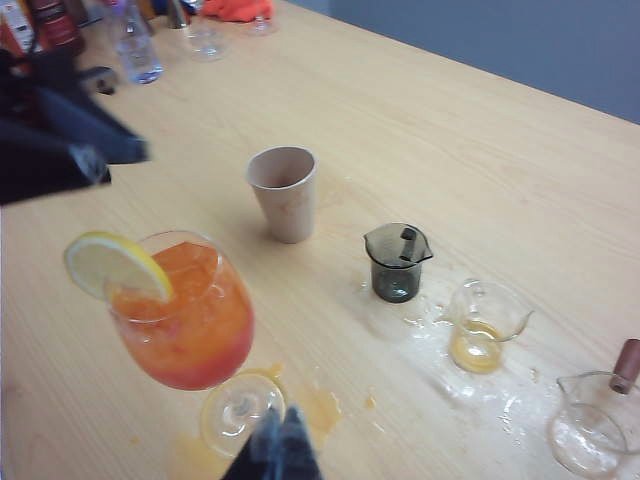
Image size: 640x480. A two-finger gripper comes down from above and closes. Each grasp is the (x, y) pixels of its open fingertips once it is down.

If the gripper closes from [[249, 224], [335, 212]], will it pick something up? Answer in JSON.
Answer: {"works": false, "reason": "slips"}

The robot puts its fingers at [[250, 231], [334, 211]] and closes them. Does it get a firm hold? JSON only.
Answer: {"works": false, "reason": "misses"}

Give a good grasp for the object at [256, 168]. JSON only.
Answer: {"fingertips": [[244, 195], [325, 179]]}

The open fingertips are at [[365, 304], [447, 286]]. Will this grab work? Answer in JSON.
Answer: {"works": false, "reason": "slips"}

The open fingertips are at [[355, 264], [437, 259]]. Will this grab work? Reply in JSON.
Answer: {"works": true}

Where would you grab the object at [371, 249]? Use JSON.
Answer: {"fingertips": [[354, 261], [442, 265]]}

